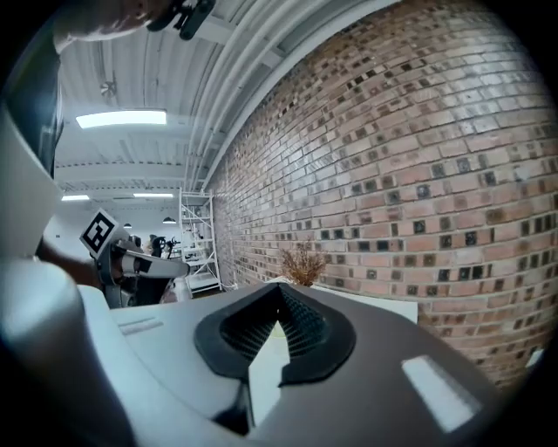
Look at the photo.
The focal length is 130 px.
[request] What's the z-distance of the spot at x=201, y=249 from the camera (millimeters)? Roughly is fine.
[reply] The spot at x=201, y=249 sits about 2687 mm away.
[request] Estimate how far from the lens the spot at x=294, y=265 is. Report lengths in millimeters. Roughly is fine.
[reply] The depth is 525 mm.
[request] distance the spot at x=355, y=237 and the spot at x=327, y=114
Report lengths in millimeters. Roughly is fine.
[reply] The distance is about 642 mm.
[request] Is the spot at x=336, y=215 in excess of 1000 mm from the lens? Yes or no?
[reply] No.
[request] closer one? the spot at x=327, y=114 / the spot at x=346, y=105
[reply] That's the spot at x=346, y=105.
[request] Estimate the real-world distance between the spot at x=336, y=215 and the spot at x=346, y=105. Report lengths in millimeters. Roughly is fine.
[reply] About 555 mm.
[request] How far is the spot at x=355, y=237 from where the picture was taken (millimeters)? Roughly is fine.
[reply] Maybe 524 mm.
